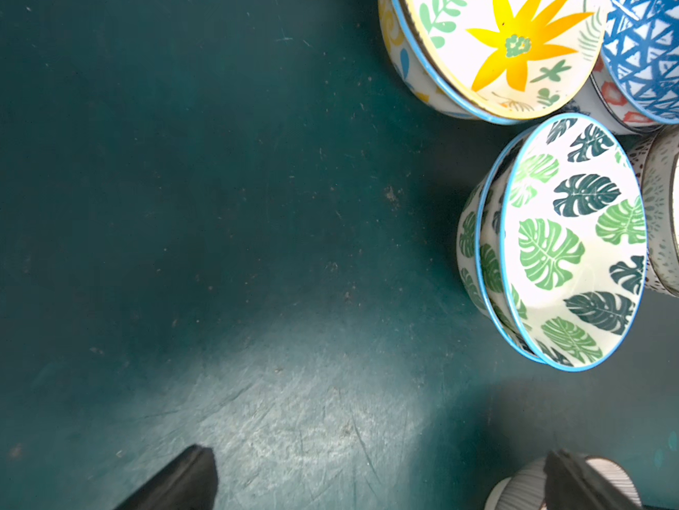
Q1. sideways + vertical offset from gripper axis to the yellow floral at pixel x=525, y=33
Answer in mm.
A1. 81 millimetres right, 113 millimetres up.

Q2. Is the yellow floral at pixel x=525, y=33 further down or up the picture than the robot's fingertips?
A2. Up.

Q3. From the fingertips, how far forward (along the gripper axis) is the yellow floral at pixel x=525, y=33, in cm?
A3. About 17.0 centimetres.

